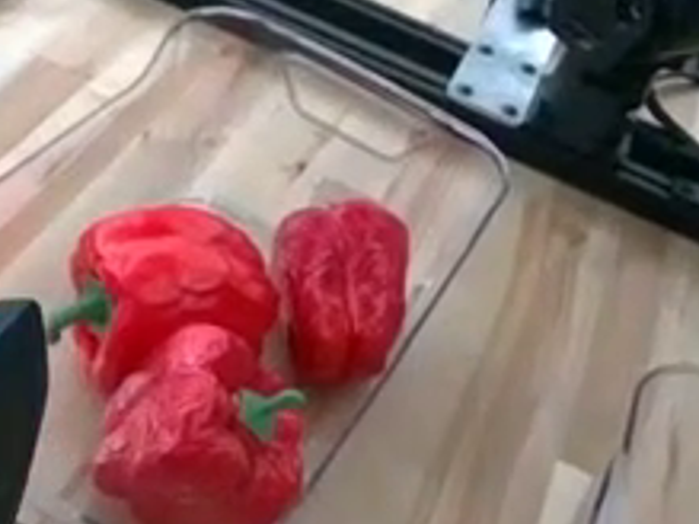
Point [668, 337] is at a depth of 557 mm.
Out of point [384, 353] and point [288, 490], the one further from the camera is point [384, 353].
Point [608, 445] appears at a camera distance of 495 mm.
